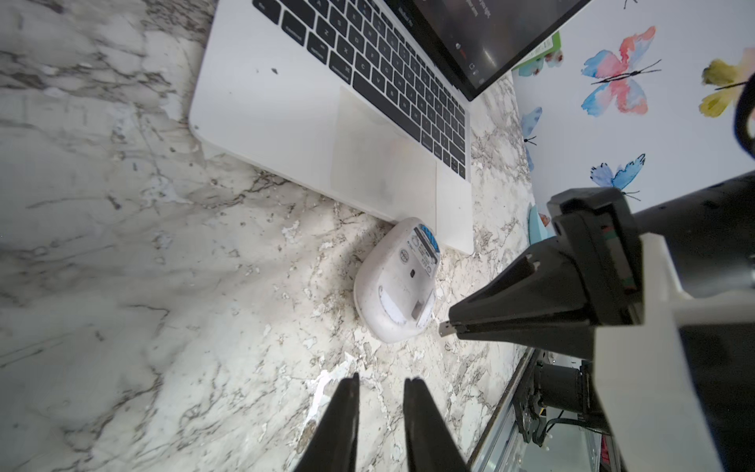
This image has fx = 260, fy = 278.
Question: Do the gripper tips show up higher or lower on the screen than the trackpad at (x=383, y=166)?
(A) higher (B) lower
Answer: (B) lower

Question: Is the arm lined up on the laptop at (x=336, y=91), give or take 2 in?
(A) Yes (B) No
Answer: (B) No

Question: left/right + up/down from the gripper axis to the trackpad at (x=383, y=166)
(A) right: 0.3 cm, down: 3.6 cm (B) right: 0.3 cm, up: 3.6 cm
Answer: (B) right: 0.3 cm, up: 3.6 cm

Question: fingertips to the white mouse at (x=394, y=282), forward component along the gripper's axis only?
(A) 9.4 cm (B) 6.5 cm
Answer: (A) 9.4 cm

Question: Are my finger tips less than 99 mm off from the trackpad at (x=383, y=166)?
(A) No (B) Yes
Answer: (A) No

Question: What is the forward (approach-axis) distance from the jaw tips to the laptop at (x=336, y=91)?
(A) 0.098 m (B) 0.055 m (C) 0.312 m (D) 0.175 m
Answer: (D) 0.175 m

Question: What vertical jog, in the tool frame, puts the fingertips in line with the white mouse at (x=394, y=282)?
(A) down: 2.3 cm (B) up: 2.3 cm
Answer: (A) down: 2.3 cm

